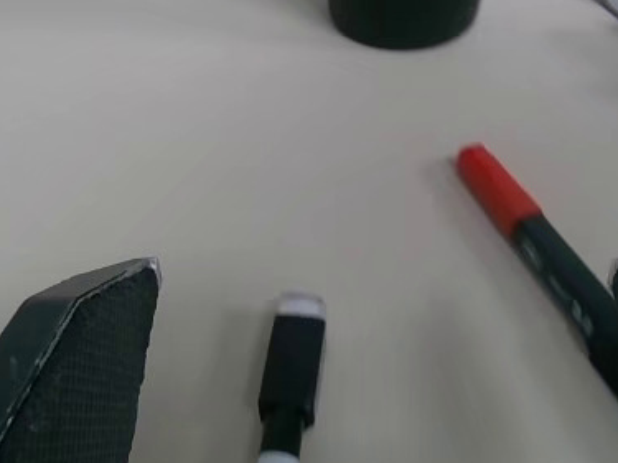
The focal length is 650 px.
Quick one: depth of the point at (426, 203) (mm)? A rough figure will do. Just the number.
188
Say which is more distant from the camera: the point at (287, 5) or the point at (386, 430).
point at (287, 5)
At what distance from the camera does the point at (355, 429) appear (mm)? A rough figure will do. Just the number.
142
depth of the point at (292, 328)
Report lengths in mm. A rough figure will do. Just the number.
153
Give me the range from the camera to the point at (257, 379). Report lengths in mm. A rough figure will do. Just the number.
151
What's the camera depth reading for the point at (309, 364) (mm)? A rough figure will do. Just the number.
147
